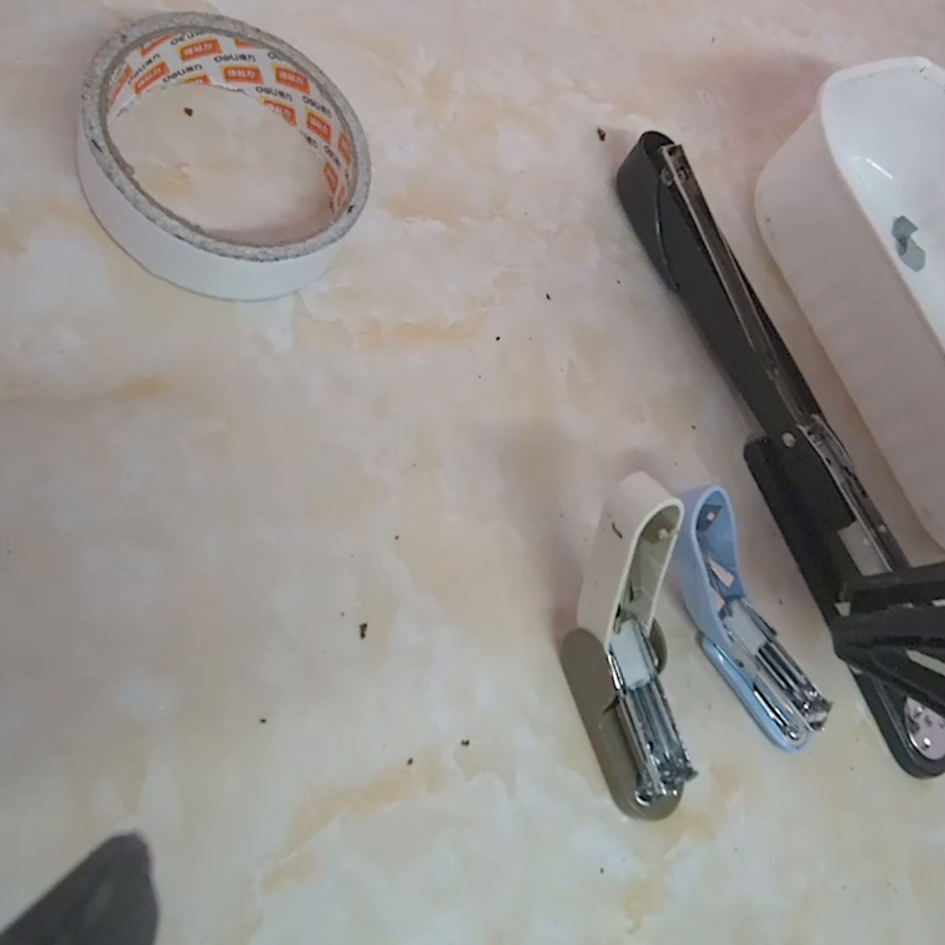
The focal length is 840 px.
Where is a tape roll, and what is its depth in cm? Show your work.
Position in the image: (209, 50)
Opposite edges: (158, 274), (276, 38)
Span in pixels = √((276 - 158)² + (274 - 38)²) = 264 px
True span ≈ 9.3 cm
Distance from the camera = focal length × true span / span in pixels = 840 × 9.3 / 264 = 29.6 cm
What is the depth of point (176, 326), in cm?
26.9
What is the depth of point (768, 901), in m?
0.302
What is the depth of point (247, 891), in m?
0.225
